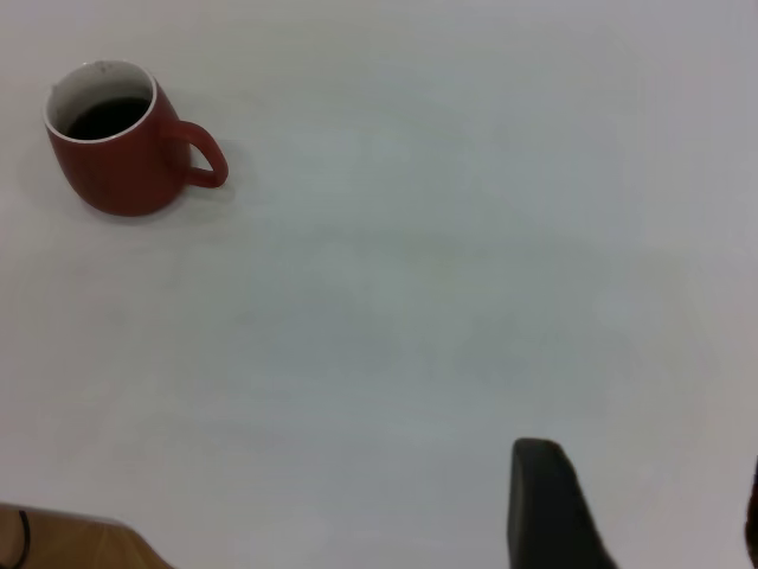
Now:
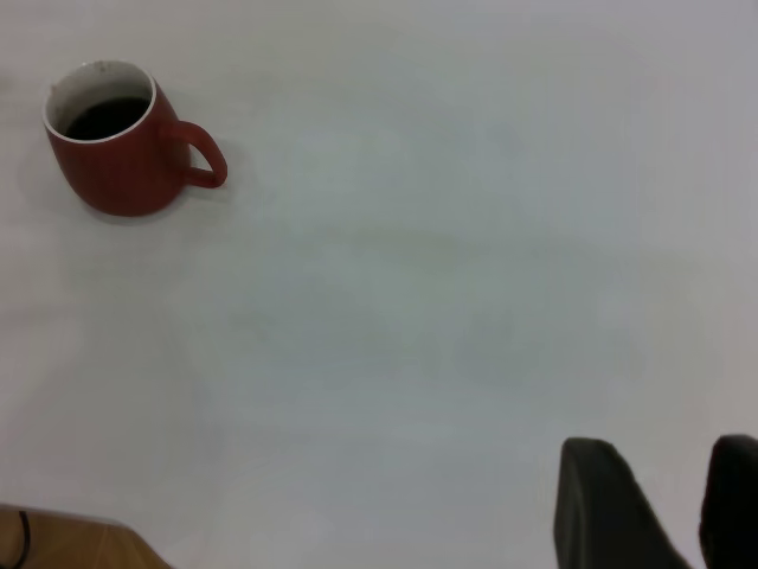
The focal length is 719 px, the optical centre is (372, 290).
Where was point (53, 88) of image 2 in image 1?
[54, 87]
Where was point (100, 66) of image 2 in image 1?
[100, 67]
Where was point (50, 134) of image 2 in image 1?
[50, 133]
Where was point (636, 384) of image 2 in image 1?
[635, 385]
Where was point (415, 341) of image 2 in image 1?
[414, 342]
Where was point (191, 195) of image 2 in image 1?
[191, 194]
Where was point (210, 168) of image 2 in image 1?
[210, 168]
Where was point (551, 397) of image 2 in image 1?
[550, 398]
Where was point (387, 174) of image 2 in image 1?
[388, 175]
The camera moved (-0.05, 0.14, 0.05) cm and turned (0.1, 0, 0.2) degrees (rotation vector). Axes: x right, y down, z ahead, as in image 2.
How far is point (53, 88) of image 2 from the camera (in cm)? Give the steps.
In image 1: (54, 87)
Lens distortion: small
With the camera's turn undone = (54, 87) rotated by (-0.1, 0, -0.2) degrees = (53, 89)
Shift in y = 89 − 88 = 1 px, too small to triangulate
Depth by eye ≈ 53.4 cm
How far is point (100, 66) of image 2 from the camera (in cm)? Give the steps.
In image 1: (100, 67)
Lens distortion: small
With the camera's turn undone = (100, 67) rotated by (-0.1, 0, -0.2) degrees = (99, 69)
Shift in y = 69 − 66 = 3 px, too small to triangulate
Depth by eye ≈ 53.7 cm
